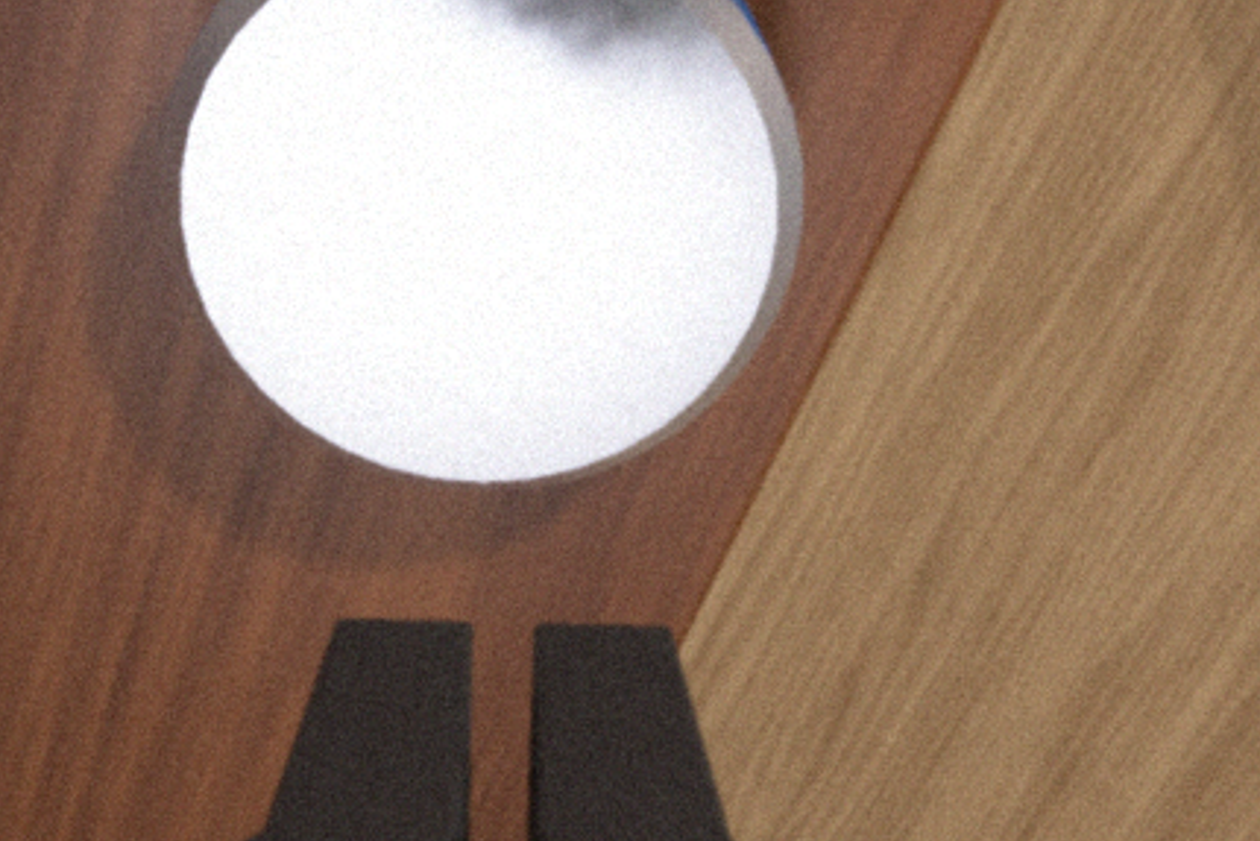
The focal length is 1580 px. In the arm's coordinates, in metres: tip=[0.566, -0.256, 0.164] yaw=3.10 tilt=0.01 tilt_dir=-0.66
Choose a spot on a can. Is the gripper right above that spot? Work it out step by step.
Can: pixel (482, 174)
Going straight down, the gripper lands at: (522, 247)
Gap right in the image ≈ -0.005 m
Gap up in the image ≈ 0.010 m
Image right, in the arm's axes = (cos(yaw), sin(yaw)) = (cos(3.10), sin(3.10)) = (-0.999, 0.042)
Image up, in the arm's axes = (-sin(yaw), cos(yaw)) = (-0.042, -0.999)
Move = gap right · image right + gap up · image up = -0.005 · (-0.999, 0.042) + 0.010 · (-0.042, -0.999) = (0.005, -0.010) m
Goal = tip + move = (0.566, -0.256) + (0.005, -0.010) = (0.571, -0.266) m
Length of the move = √(0.005² + (-0.010)²) = 0.011 m
Lined up (within 0.02 m)? 0.011 < 0.02, so yes
